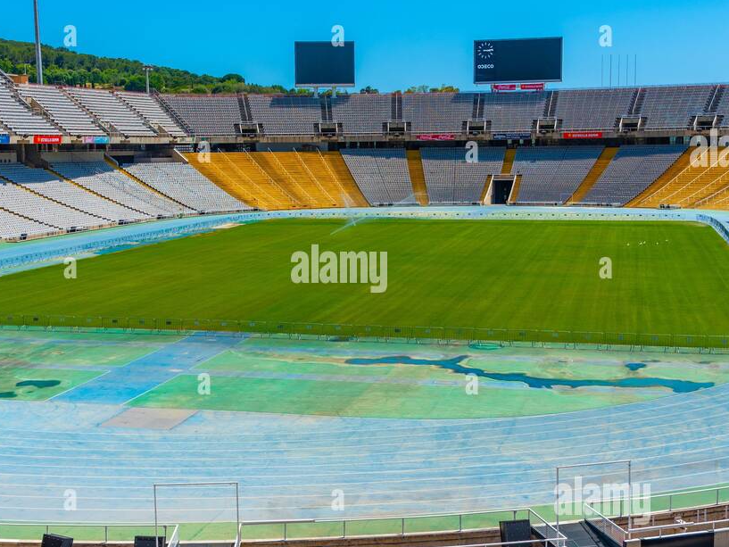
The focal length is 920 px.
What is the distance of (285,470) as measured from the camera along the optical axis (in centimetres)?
2129

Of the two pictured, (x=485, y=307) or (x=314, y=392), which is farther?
(x=485, y=307)

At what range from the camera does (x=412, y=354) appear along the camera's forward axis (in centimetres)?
3272

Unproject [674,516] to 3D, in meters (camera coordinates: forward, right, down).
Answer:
(17.67, 5.92, 4.65)

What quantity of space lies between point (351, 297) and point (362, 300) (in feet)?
3.65

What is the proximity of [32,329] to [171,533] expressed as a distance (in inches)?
875

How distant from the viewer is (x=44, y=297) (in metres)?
44.1

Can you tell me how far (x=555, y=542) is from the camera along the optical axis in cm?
1590

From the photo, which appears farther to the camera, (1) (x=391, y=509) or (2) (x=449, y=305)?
(2) (x=449, y=305)

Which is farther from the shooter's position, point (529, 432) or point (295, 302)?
point (295, 302)

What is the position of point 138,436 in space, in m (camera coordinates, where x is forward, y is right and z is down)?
(23.67, -5.86, 4.24)

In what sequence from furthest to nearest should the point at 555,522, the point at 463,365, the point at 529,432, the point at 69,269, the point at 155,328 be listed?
the point at 69,269 > the point at 155,328 > the point at 463,365 > the point at 529,432 > the point at 555,522

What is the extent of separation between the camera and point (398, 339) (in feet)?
115

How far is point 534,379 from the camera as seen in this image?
29.1m

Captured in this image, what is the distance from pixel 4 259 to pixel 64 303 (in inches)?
682

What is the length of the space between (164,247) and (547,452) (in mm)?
46553

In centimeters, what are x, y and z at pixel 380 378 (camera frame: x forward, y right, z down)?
(2943, 51, 337)

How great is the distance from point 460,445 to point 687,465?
17.3ft

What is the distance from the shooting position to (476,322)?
1482 inches

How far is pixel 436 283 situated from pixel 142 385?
22.1 m

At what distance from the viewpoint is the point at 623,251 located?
2373 inches

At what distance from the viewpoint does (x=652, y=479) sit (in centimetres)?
2041

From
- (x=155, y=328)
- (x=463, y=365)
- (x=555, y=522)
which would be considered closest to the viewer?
(x=555, y=522)
